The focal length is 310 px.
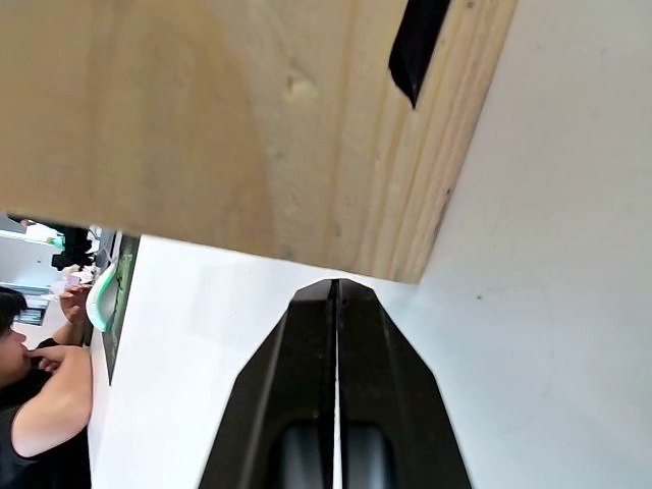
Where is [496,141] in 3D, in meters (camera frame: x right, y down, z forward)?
(0.053, -0.041, 0.100)

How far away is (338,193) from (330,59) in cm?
2.9

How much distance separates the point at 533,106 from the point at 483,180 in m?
0.02

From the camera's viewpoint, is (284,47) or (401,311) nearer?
(284,47)

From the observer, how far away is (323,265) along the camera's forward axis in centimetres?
8.5

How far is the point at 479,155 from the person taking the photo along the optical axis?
0.10 m

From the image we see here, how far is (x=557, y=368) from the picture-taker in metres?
0.08

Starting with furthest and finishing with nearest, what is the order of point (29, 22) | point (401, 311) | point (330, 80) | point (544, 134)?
point (401, 311) → point (544, 134) → point (330, 80) → point (29, 22)

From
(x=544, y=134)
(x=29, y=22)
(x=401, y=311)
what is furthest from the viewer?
(x=401, y=311)

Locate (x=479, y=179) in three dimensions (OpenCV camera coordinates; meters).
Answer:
(0.048, -0.029, 0.102)

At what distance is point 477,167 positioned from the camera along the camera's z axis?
103 millimetres

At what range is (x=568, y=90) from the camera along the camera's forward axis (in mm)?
87

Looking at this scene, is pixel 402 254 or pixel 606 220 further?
pixel 402 254

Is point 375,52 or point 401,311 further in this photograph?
point 401,311

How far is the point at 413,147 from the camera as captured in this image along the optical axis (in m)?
0.09

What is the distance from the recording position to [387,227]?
0.10 m

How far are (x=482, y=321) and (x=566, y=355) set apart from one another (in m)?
0.02

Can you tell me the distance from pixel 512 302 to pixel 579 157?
4.3cm

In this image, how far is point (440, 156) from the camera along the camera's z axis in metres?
0.10

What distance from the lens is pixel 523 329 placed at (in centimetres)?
8.8

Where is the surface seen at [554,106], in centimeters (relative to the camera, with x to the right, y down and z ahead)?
(6.4, -4.7, 8.9)

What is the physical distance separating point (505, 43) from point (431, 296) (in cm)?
8.7
